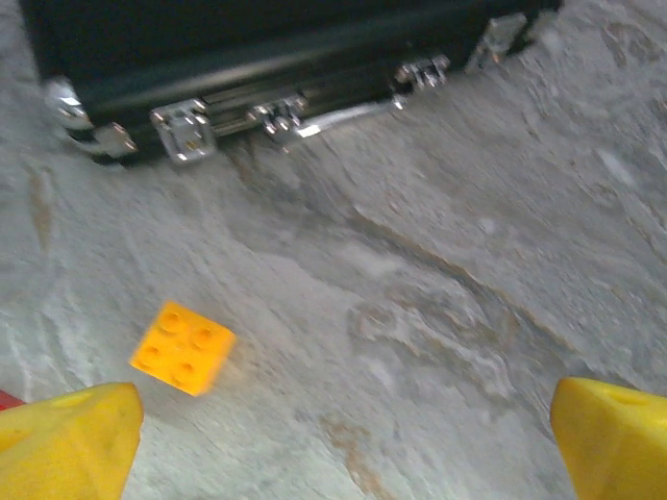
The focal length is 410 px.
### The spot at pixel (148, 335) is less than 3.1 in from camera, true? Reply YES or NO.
NO

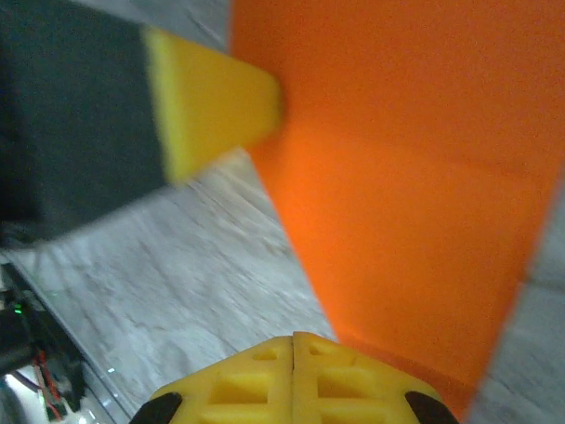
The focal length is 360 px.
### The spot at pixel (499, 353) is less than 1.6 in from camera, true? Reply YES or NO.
NO

